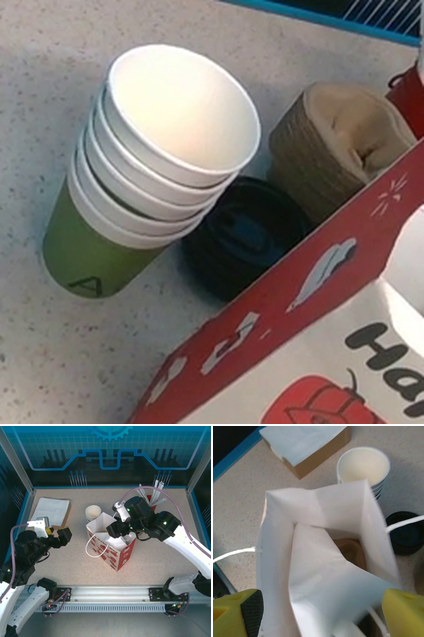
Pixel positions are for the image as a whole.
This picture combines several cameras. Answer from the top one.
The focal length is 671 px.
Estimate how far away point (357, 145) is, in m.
0.587
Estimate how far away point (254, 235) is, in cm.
50.1
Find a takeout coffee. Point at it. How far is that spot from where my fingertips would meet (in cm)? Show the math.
Where the fingertips would meet: at (184, 395), depth ≈ 9.3 cm
Takeout coffee: at (93, 251), depth ≈ 39.0 cm
Forward = object depth − fingertip depth = 39.0 − 9.3 = 29.7 cm
Right of the fingertips ≈ -4.9 cm
Down from the fingertips ≈ 2.5 cm
Straight-line distance = √(forward² + right² + down²) = √(29.7² + (-4.9)² + 2.5²) = 30.2 cm
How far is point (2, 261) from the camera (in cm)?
44.3
